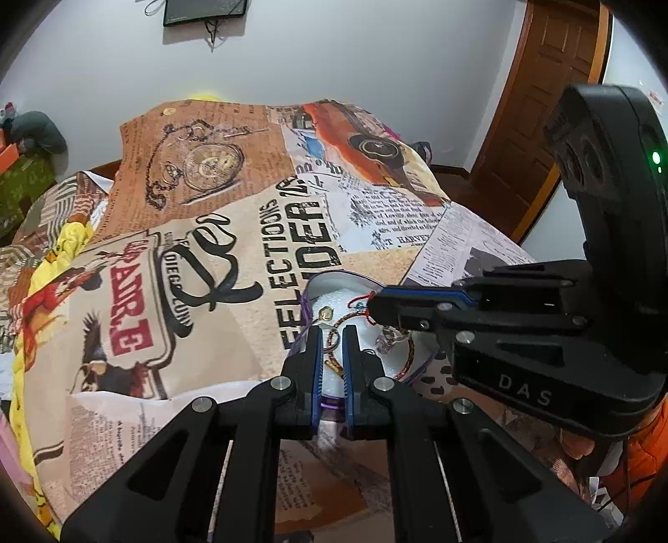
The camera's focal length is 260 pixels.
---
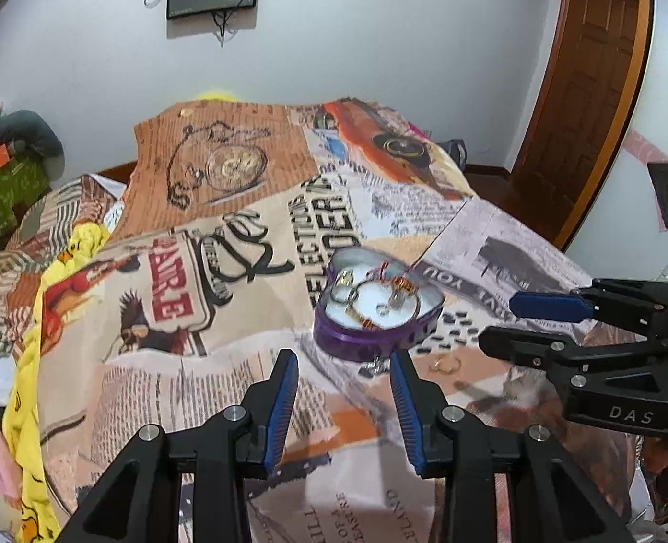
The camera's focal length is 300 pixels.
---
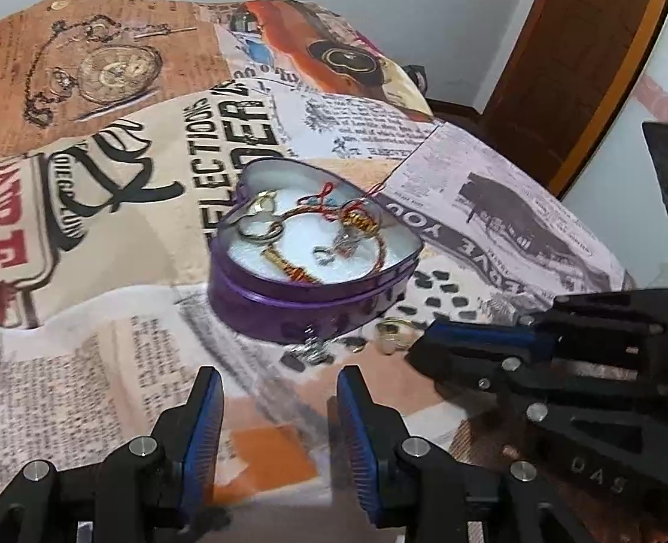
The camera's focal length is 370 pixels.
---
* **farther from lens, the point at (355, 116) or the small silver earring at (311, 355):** The point at (355, 116).
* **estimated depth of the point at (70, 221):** 187 millimeters.
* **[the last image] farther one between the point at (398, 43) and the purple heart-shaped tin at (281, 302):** The point at (398, 43).
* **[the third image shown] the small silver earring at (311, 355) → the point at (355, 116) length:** 253 millimeters.
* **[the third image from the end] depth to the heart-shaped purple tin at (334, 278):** 189 millimeters.
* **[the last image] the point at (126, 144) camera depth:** 257 millimeters.
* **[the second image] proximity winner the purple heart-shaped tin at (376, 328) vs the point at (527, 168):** The purple heart-shaped tin at (376, 328).
